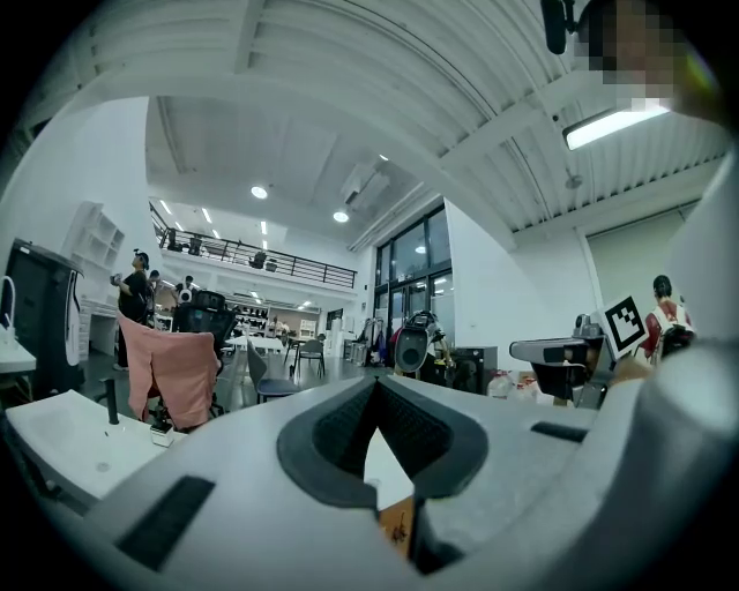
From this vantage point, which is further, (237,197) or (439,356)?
(237,197)

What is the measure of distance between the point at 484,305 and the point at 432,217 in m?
3.06

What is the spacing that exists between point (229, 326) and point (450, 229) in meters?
4.22

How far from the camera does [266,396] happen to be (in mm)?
1121

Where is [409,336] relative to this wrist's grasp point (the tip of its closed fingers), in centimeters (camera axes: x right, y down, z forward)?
(37.9, 39.9, 160.9)

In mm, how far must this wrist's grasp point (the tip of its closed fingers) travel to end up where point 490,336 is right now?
3213

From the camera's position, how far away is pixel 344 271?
7104 millimetres

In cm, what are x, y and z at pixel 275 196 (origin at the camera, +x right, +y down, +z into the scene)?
(-361.5, -360.6, 560.6)

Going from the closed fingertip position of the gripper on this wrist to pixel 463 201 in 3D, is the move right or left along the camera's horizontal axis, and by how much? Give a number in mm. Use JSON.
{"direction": "right", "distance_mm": 967}

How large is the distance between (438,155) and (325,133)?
4169 mm

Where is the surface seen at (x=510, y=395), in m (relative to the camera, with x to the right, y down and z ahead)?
(1.653, 1.226, 1.552)

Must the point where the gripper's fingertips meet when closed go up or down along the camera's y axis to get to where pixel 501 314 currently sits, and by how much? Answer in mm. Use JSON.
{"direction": "down", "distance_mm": 313}

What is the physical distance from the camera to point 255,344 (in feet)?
5.12

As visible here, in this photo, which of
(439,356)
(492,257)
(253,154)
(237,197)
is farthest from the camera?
(237,197)

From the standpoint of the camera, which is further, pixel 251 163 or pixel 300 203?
pixel 300 203

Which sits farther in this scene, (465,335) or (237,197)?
(237,197)

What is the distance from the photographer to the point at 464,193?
1487 millimetres

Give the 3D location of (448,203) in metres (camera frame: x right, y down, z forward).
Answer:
(1.848, -2.121, 3.709)

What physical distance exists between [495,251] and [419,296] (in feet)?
7.41

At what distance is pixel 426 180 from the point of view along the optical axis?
140.2cm

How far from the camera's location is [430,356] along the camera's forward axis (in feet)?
10.42

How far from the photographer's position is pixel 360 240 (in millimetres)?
6637

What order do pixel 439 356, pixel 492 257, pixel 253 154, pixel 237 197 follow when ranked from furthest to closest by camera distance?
1. pixel 237 197
2. pixel 253 154
3. pixel 439 356
4. pixel 492 257

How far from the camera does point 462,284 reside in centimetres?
317.1

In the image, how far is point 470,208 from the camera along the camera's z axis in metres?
1.67

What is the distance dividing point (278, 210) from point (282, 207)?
18.9 centimetres

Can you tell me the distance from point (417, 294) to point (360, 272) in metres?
3.04
